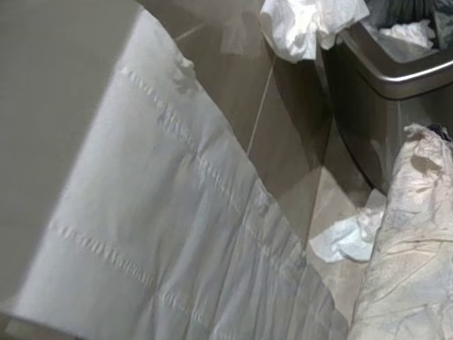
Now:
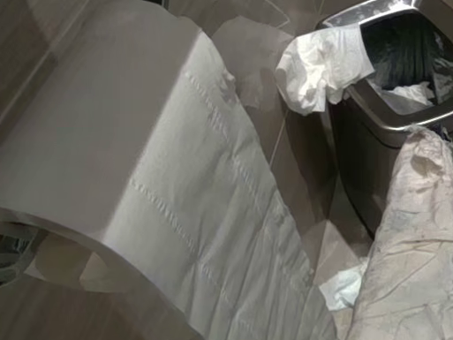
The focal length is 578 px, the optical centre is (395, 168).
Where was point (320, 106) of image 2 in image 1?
[310, 52]
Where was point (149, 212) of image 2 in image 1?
[81, 259]
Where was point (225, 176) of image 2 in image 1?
[187, 184]
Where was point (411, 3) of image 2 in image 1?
out of view
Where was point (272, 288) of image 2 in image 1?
[255, 287]
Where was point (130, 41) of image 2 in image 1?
[46, 29]
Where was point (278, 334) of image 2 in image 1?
[264, 333]
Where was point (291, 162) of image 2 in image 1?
[281, 112]
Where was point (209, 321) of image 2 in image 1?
out of view
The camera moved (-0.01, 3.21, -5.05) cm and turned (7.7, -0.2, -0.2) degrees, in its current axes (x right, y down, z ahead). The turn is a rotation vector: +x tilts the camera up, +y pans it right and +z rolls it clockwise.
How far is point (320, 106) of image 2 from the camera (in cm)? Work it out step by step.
In image 1: (310, 52)
Lens distortion: small
Corrected for the turn = (310, 52) rotated by (-7.7, 0.2, 0.2) degrees = (314, 131)
Disparity in y = 131 - 106 = 25 px
Pixels from centre = 131 - 168 = -37 px
Depth = (focal length * move down - pixels from centre * move ahead) / disparity = (578 * 3.21 - (-37) * (-5.05)) / 25 = (1855.38 - 186.85) / 25 = 1668.53 / 25 = 66.7 cm
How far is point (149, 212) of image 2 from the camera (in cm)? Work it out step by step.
In image 1: (81, 259)
Lens distortion: small
Corrected for the turn = (81, 259) rotated by (-7.7, 0.2, 0.2) degrees = (74, 339)
Disparity in y = 339 - 212 = 127 px
Pixels from centre = 339 - 168 = 171 px
Depth = (focal length * move down - pixels from centre * move ahead) / disparity = (578 * 3.21 - 171 * (-5.05)) / 127 = (1855.38 - (-863.55)) / 127 = 2718.93 / 127 = 21.4 cm
